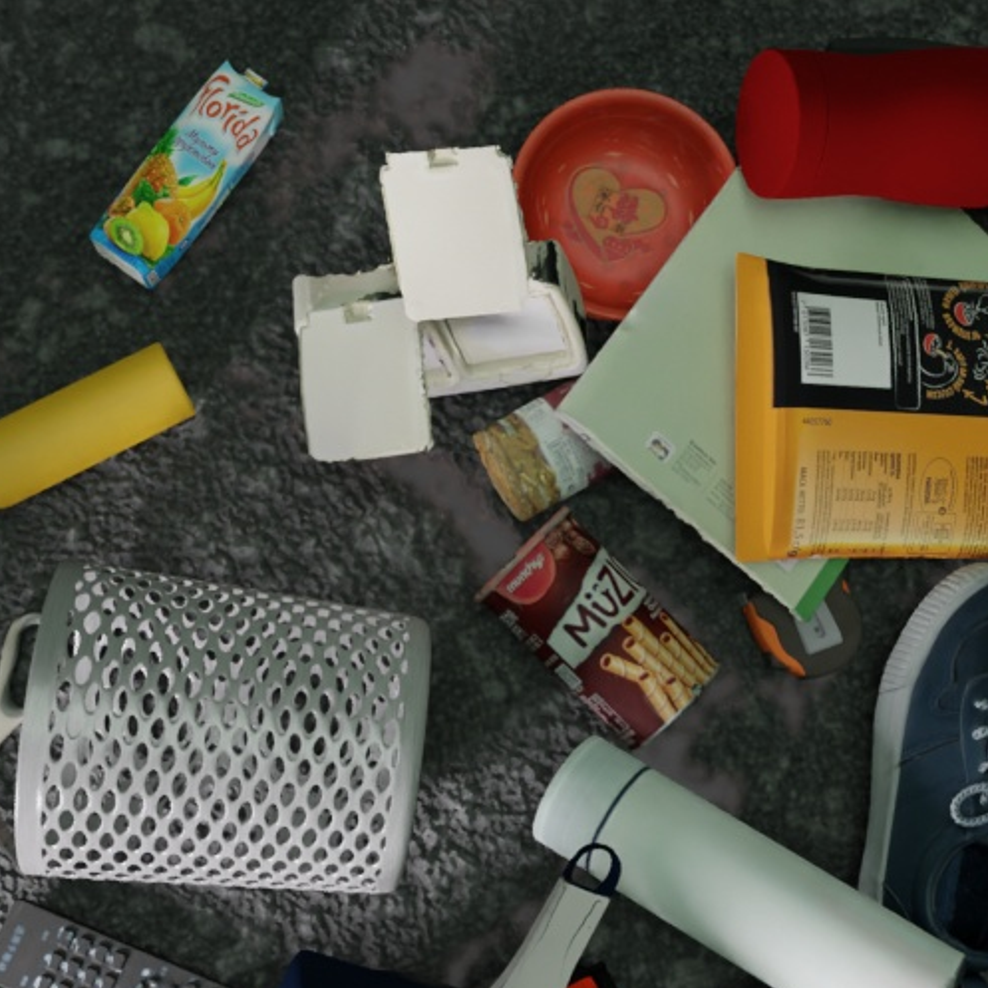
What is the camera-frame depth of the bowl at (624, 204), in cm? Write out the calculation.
Edge pixels: (718, 133), (584, 313)
Actual size parallel to the image plane ≈ 12.4 cm
Apparent size = √((718 − 584)² + (313 − 133)²) = 224 px
Focal length ≈ 1820 px
Depth = focal length × actual size ÷ apparent size = 1820 × 12.4 ÷ 224 = 100.8 cm
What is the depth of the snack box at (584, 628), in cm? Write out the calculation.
Edge pixels: (517, 551), (682, 713)
Actual size parallel to the image plane ≈ 12.4 cm
Apparent size = √((682 − 517)² + (713 − 551)²) = 231 px
Depth = focal length × actual size ÷ apparent size = 1820 × 12.4 ÷ 231 = 97.7 cm
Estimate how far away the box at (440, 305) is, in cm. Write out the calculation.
Edge pixels: (423, 150), (423, 452)
Actual size parallel to the image plane ≈ 14.9 cm
Apparent size = 452 − 150 = 302 px
Depth = focal length × actual size ÷ apparent size = 1820 × 14.9 ÷ 302 = 89.8 cm
